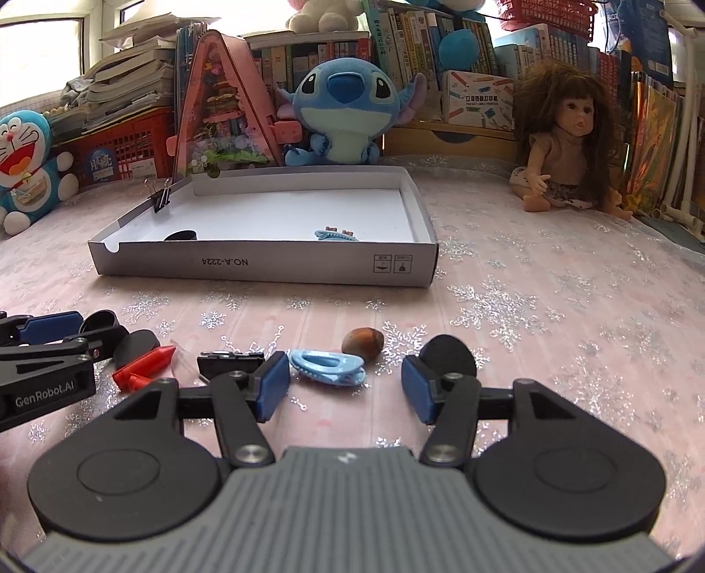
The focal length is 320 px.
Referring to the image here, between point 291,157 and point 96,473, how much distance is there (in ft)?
1.388

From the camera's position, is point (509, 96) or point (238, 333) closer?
point (238, 333)

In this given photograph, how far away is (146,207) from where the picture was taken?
1.066 ft

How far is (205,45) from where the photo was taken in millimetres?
334

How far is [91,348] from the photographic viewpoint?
141mm

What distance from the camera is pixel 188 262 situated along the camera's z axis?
0.232 metres

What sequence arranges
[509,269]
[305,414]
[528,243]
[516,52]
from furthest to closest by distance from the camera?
[516,52]
[528,243]
[509,269]
[305,414]

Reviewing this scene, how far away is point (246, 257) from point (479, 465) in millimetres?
208

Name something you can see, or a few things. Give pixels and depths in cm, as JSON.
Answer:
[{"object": "brown nut", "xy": [361, 340], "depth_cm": 17.5}, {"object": "light blue hair clip", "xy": [328, 366], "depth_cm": 15.7}, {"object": "binder clip", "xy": [160, 193], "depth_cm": 34.6}, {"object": "flat black disc", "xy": [447, 355], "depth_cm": 15.8}]

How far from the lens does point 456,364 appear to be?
154 millimetres

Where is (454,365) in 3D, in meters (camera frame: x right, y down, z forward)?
(0.053, 0.042, 0.153)

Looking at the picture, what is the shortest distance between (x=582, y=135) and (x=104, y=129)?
832 mm

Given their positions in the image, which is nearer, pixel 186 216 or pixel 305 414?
pixel 305 414

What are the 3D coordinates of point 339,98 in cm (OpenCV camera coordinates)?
(-1.1, -23.4, 37.8)

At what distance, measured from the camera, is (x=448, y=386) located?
0.091m

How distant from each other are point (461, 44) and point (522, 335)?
0.488 metres

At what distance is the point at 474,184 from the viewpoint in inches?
18.00

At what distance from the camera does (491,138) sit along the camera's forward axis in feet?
1.584
